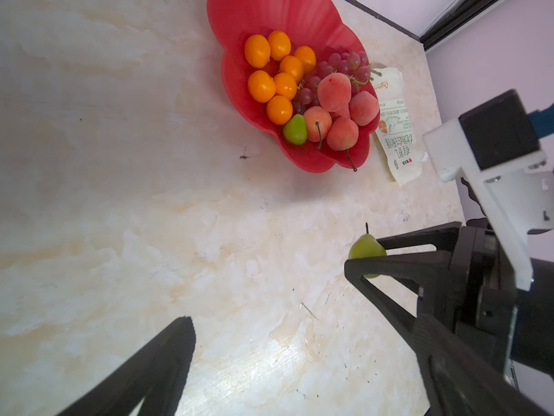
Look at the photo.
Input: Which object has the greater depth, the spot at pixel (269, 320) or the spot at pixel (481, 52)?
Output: the spot at pixel (481, 52)
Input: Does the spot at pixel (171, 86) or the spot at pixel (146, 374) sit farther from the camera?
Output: the spot at pixel (171, 86)
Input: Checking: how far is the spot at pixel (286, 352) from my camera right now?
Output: about 26.9cm
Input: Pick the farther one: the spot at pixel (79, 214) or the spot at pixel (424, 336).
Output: the spot at pixel (79, 214)
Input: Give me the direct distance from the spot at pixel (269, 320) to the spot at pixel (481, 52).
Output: about 76.2cm
